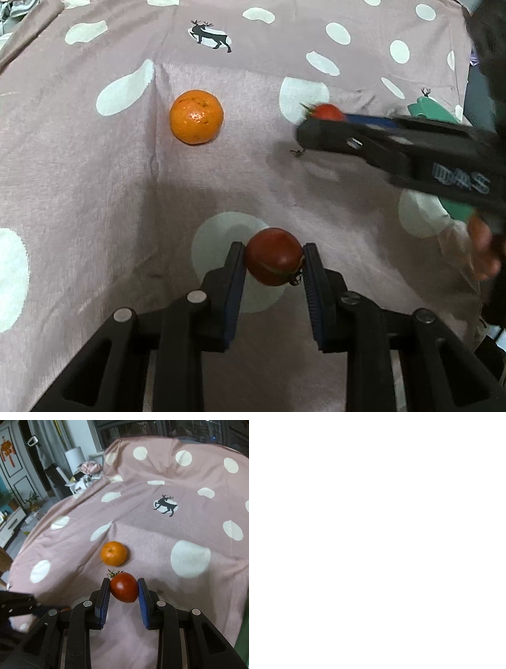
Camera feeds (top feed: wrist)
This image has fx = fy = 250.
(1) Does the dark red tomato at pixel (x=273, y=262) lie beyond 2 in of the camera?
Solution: yes
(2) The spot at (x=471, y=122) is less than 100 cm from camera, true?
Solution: yes
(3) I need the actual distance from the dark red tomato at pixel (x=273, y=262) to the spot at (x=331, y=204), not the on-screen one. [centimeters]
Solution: approx 12.0 cm
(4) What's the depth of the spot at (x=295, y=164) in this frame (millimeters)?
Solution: Roughly 220 mm.
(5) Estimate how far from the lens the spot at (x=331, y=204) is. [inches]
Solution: Looks like 8.2 in.
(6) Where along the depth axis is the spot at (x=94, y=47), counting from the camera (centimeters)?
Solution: Estimated at 20.7 cm.
